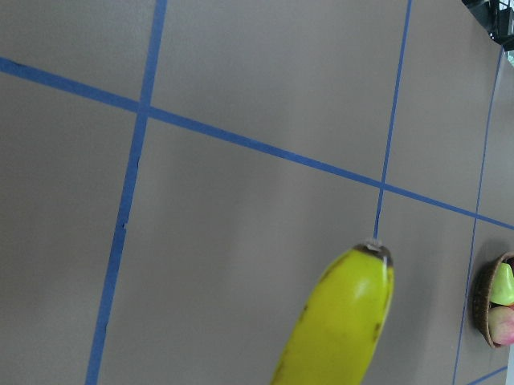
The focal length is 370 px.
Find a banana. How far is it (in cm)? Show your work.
Pixel: (329, 350)
Endpoints: (306, 304), (378, 338)
Apparent size = sqrt((378 - 306)^2 + (338 - 304)^2) = 80 px
Actual size ≈ 3.1 cm
Depth = focal length * actual size / apparent size = 370 * 3.1 / 80 = 14.3 cm
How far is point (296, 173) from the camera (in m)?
0.453
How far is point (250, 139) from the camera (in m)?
0.404
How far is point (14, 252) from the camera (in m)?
0.270
